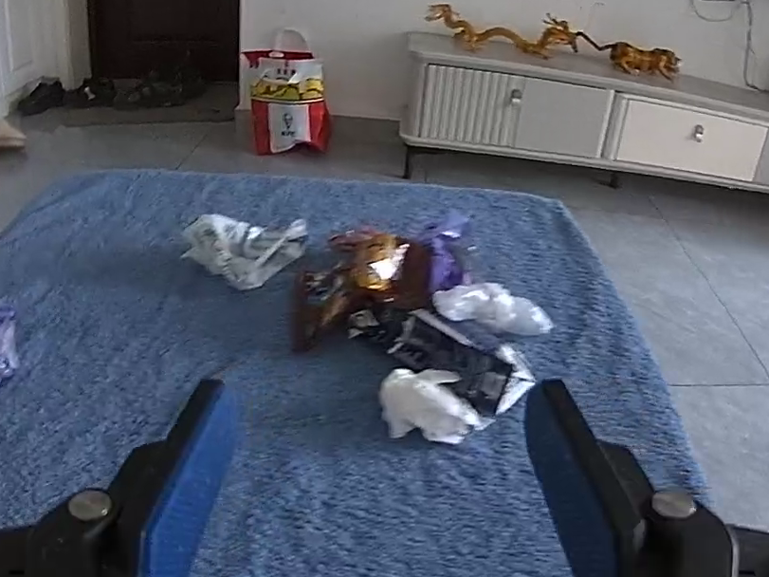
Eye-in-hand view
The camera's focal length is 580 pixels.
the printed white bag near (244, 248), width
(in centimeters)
5.8
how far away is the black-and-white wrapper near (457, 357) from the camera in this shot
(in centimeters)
37.6
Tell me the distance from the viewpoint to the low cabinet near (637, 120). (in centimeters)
165.1
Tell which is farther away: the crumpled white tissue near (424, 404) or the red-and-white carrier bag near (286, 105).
red-and-white carrier bag
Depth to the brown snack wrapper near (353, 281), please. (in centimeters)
41.8
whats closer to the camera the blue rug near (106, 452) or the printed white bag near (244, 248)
blue rug
